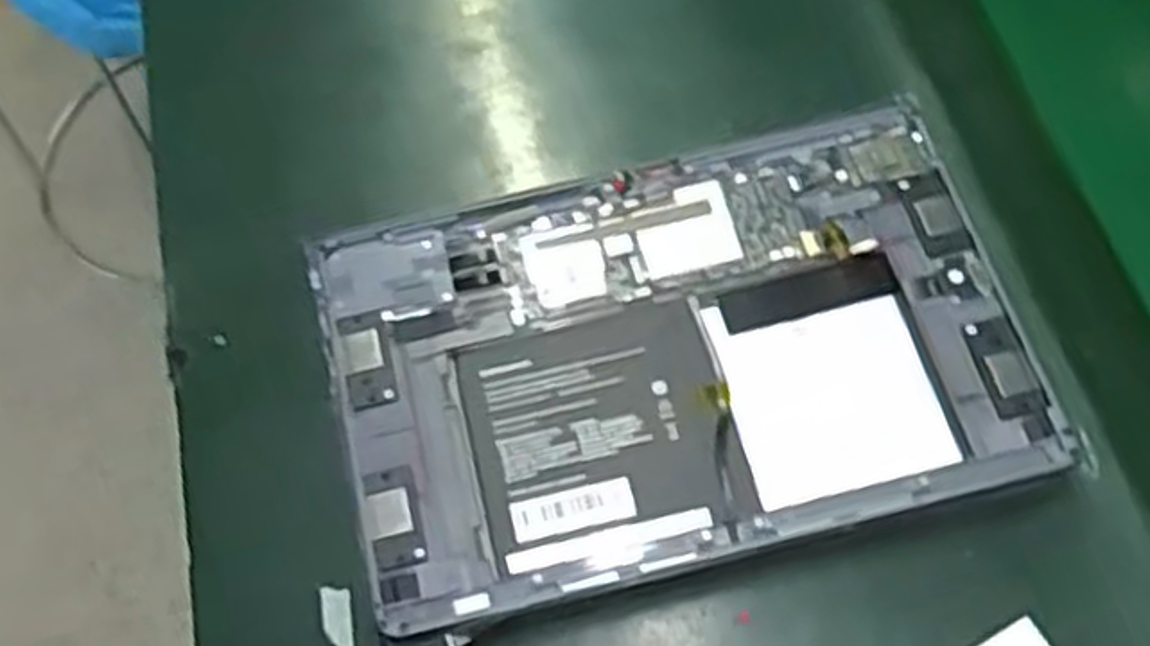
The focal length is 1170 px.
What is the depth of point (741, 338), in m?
0.446
